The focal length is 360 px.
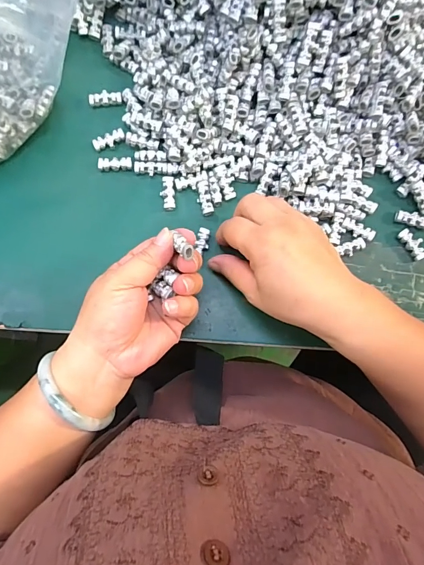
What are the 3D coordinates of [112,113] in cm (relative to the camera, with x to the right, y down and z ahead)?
(-9.4, -15.7, 34.9)

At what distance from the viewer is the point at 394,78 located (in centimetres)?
32.6

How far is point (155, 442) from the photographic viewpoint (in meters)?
0.228

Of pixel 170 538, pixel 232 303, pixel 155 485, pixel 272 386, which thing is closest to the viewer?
pixel 170 538

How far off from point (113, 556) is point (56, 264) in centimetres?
23.9

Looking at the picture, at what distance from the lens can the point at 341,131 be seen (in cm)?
33.9

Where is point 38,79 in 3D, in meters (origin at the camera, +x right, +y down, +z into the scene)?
(-0.157, -0.181, 0.333)

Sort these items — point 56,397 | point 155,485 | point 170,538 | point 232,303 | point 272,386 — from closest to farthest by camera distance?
point 170,538 < point 155,485 < point 56,397 < point 232,303 < point 272,386

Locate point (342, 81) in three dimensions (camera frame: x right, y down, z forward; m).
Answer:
(0.111, -0.171, 0.329)

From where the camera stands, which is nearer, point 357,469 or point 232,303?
point 357,469

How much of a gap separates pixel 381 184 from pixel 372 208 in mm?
29

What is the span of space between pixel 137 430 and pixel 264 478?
3.42 inches

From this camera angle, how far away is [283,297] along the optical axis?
0.260 meters

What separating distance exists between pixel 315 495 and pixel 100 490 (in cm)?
11.6

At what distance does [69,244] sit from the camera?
33.2 centimetres

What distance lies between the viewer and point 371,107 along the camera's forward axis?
12.97 inches

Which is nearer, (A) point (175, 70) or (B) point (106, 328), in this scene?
(B) point (106, 328)

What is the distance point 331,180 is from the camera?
0.334 metres

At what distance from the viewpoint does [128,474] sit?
20.2 cm

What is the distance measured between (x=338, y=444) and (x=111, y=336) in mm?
163

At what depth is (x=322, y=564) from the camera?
156 mm

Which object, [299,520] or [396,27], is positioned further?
[396,27]

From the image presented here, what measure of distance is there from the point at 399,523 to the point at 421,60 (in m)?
0.347
